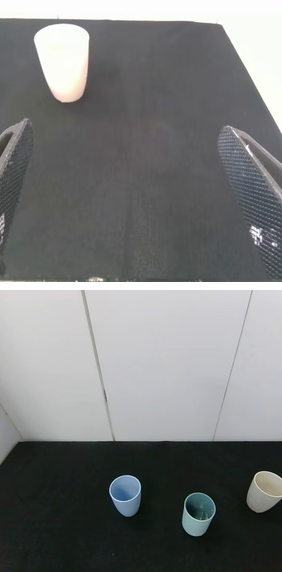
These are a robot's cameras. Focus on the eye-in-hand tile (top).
| depth of the cream-beige cup at (63, 60) (inches) | 15.0 |
| the cream-beige cup at (63, 60) maximum length (inches) | 5.0 |
| the cream-beige cup at (63, 60) breadth (inches) | 2.9 |
